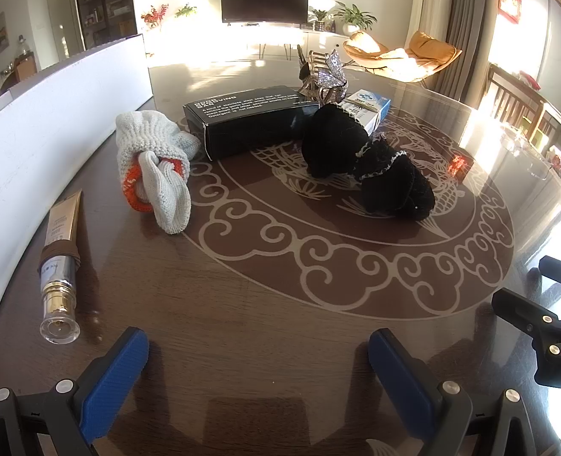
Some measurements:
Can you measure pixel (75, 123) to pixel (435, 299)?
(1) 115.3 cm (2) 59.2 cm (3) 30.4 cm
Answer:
3
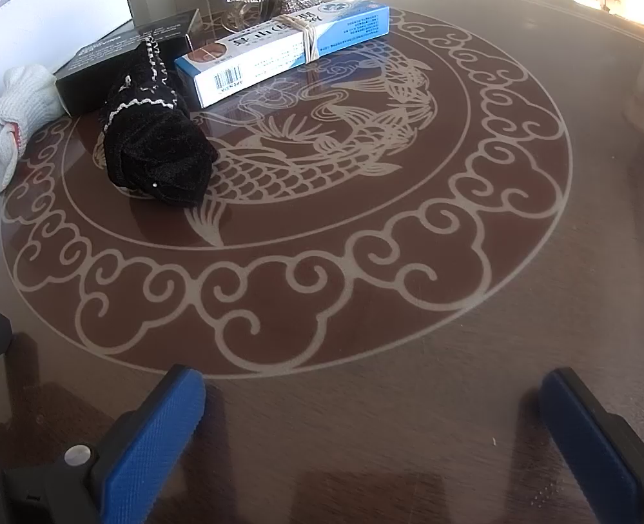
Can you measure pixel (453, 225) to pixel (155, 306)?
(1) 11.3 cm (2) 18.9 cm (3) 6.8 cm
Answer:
1
